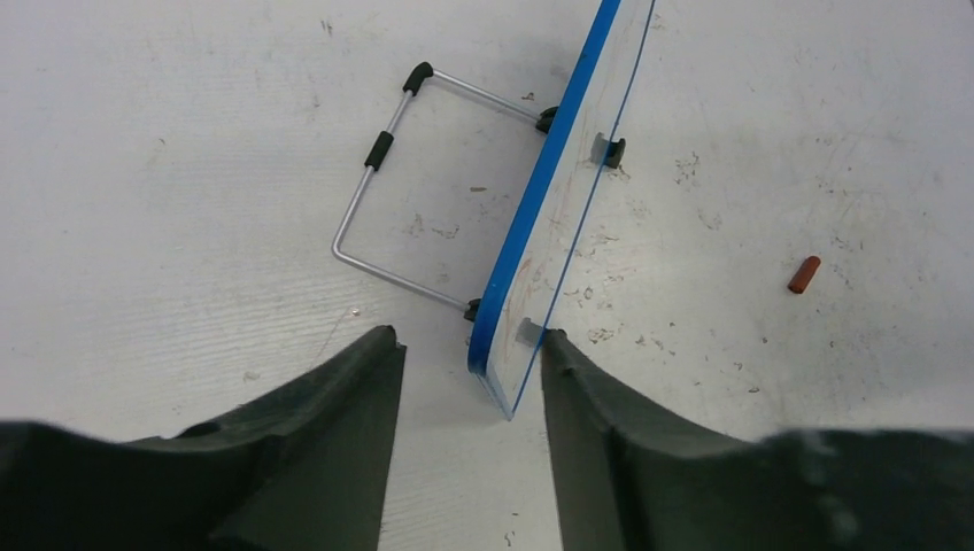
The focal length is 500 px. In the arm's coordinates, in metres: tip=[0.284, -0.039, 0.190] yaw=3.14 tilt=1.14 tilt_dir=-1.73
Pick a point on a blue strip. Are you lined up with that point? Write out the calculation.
Blue strip: at (512, 251)
Going straight down, the gripper lands at: (467, 338)
Offset right in the picture ≈ 0.004 m
Offset up in the picture ≈ 0.020 m
Picture right, in the arm's axes = (cos(yaw), sin(yaw)) = (cos(3.14), sin(3.14)) = (-1.000, 0.002)
Picture up, in the arm's axes = (-sin(yaw), cos(yaw)) = (-0.002, -1.000)
Move = offset right * picture right + offset up * picture up = 0.004 * (-1.000, 0.002) + 0.020 * (-0.002, -1.000) = (-0.004, -0.020) m
Goal = tip + move = (0.284, -0.039) + (-0.004, -0.020) = (0.280, -0.059) m
Length of the move = sqrt((-0.004)^2 + (-0.020)^2) = 0.02040 m
Lined up (within 0.02 m)? 0.02040 >= 0.02, so no
